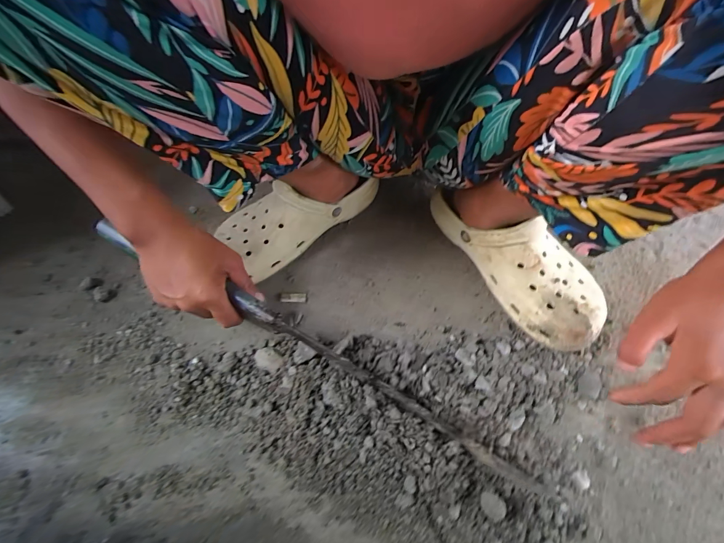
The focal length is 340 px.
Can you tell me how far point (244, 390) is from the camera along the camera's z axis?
1.219 feet

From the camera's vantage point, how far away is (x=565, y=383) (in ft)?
1.174

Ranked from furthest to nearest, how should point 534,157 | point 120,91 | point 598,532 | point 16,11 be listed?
point 598,532 → point 534,157 → point 120,91 → point 16,11

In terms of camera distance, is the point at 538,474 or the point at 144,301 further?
the point at 144,301

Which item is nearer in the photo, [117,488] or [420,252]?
[117,488]

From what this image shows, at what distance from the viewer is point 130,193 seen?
31.4 centimetres

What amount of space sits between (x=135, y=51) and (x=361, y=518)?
37.8 cm

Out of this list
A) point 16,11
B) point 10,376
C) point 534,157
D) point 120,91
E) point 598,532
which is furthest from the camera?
point 10,376

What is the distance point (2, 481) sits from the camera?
0.331 metres

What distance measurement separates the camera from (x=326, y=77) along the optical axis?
25.9 centimetres

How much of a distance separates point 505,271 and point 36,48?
0.404m

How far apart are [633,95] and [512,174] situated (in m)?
0.142

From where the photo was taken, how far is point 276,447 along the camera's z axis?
341 mm

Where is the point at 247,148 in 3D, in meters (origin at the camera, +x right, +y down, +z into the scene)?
(-0.086, -0.093, 0.257)

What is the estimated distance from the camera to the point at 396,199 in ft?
1.757

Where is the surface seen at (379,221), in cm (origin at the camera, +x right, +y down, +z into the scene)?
(2.6, -7.4, 50.6)

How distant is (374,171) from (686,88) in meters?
0.291

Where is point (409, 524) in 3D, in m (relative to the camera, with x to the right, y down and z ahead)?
(0.042, 0.224, 0.304)

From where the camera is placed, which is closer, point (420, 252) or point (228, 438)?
point (228, 438)

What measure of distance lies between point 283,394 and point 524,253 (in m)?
0.301

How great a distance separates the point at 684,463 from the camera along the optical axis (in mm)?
330

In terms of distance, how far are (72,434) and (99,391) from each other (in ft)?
0.145

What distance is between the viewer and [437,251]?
466 millimetres
